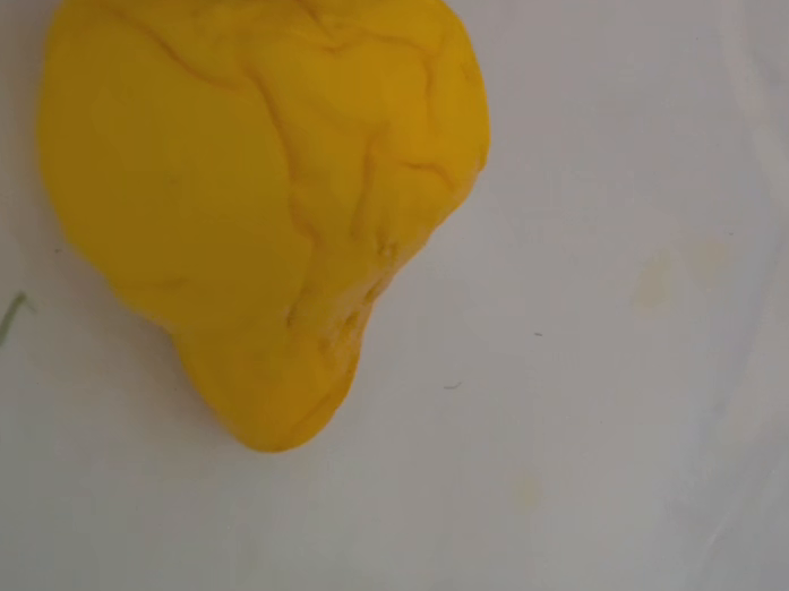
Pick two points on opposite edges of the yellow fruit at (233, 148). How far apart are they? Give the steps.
Physical span ≈ 5.2 cm
Edges: (49, 37), (410, 256)
Apparent span = sqrt((410 - 49)^2 + (256 - 37)^2) = 422 px
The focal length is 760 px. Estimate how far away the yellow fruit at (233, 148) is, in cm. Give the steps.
Depth = focal length * physical span / apparent span = 760 * 5.2 / 422 = 9.4 cm
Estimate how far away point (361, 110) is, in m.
0.092
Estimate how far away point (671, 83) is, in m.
0.230
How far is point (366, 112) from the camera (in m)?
0.093
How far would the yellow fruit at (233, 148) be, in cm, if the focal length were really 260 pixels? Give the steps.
Depth = focal length * physical span / apparent span = 260 * 5.2 / 422 = 3.2 cm
